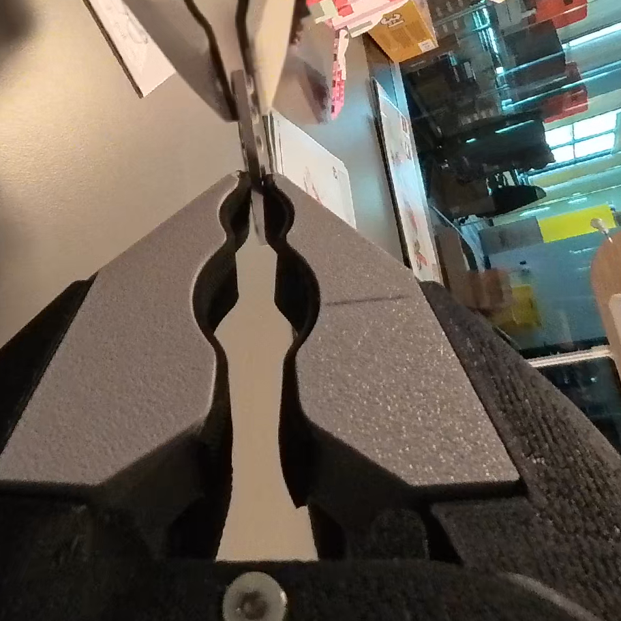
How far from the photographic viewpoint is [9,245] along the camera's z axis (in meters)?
0.139

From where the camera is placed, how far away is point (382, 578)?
5.8cm

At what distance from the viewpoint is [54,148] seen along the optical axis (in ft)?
0.513

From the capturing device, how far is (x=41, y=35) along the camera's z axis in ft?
0.513

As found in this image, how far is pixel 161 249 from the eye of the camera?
102mm

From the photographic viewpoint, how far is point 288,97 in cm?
34.1

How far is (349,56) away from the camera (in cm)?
50.5

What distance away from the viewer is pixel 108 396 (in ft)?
0.248
